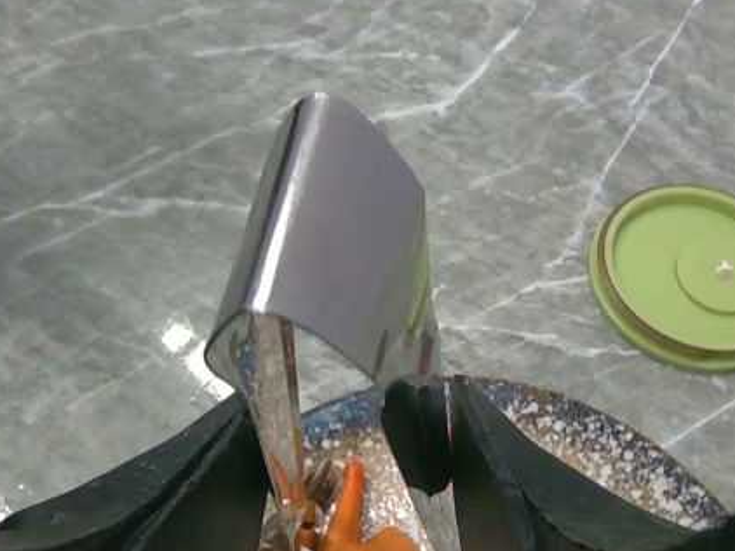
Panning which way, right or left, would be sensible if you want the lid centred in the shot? right
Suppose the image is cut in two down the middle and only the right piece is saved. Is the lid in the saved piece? yes
